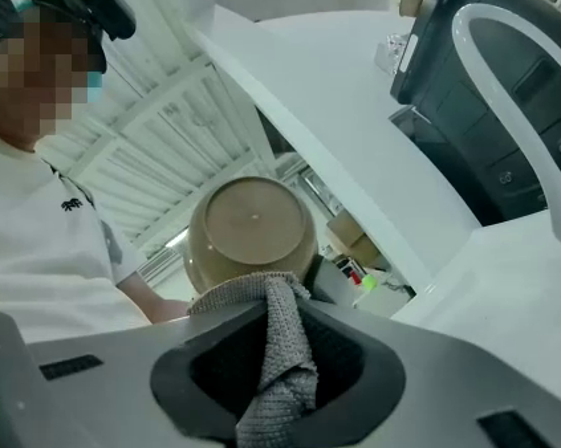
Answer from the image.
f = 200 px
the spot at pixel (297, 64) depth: 64 centimeters
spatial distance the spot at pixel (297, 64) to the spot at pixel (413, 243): 75 centimeters
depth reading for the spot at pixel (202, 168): 280 centimeters
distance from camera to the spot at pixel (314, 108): 59 centimeters
